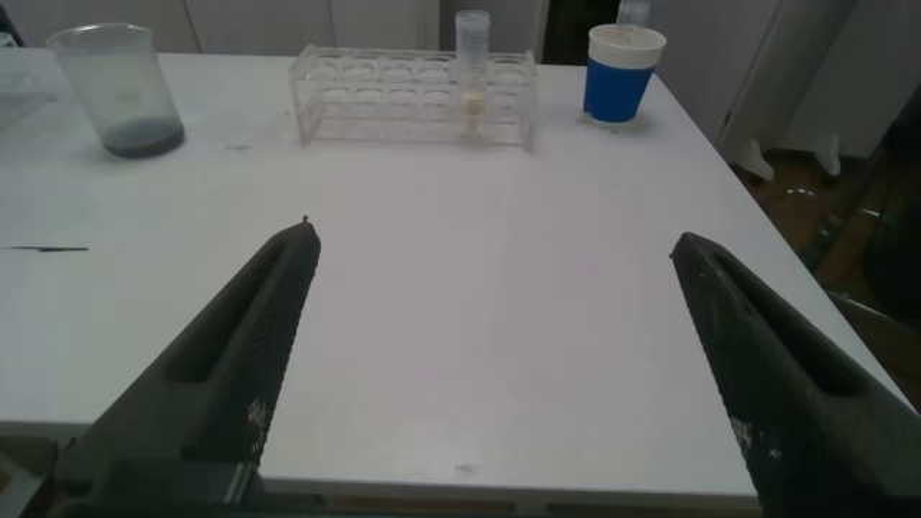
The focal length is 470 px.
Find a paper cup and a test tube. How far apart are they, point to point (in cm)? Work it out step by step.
Paper cup: at (622, 59), depth ~ 46.8 cm
Test tube: at (471, 85), depth ~ 45.3 cm
Difference in the image plane ~ 15.6 cm
Depth difference = 46.8 - 45.3 = 1.5 cm
Straight-line distance = sqrt(difference in the image plane**2 + depth difference**2) = sqrt(15.6**2 + 1.5**2) = 15.7 cm
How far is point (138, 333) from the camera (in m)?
0.297
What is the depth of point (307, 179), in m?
0.430
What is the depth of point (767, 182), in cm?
168.3
